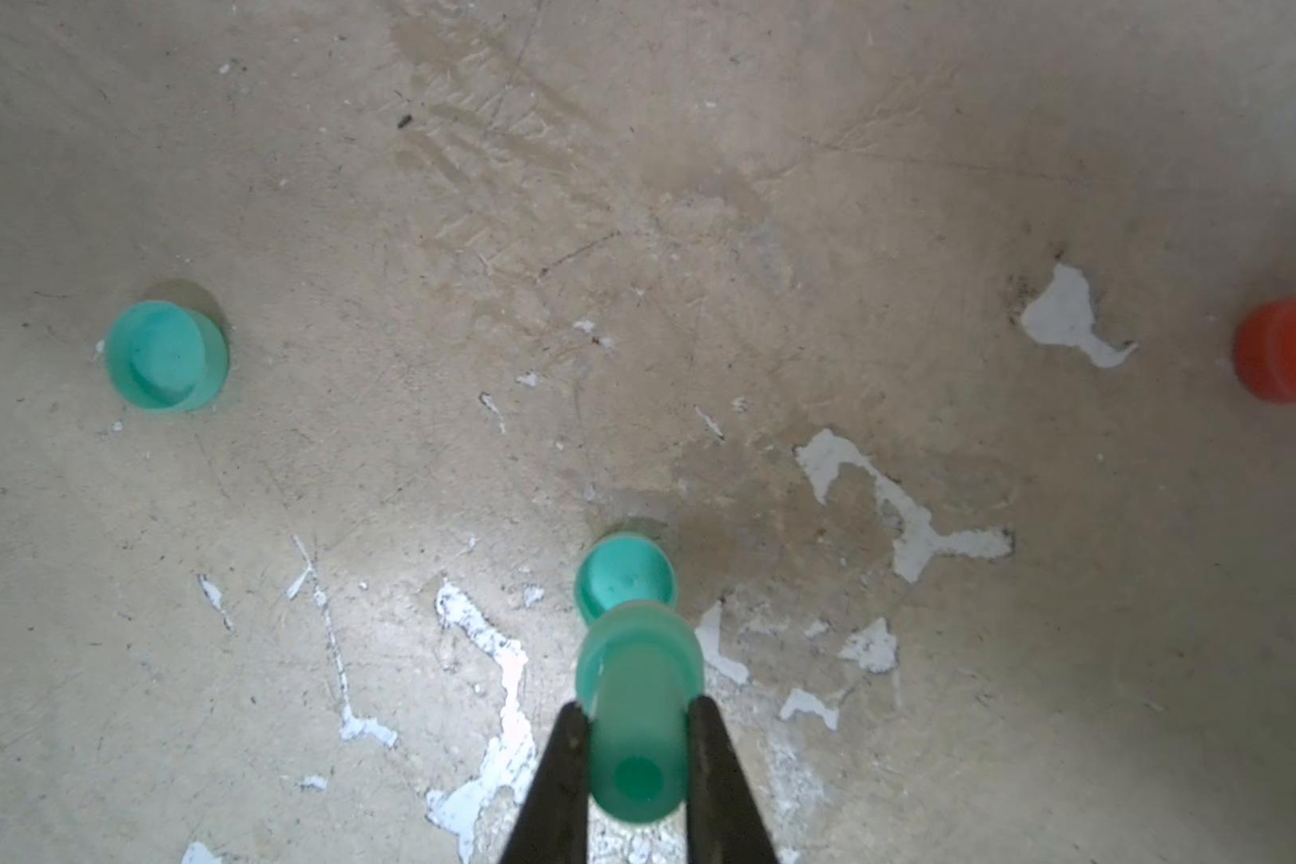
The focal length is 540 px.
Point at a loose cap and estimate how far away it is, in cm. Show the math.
Pixel: (624, 575)
Edge pixels: (575, 585), (671, 563)
Span in pixels = √((671 - 575)² + (585 - 563)²) = 98 px
Physical span ≈ 2.6 cm
Depth = focal length × physical span / span in pixels = 540 × 2.6 / 98 = 14.3 cm
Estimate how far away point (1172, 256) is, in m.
0.144
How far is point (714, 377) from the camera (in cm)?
14.4
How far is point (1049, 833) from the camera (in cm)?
14.7
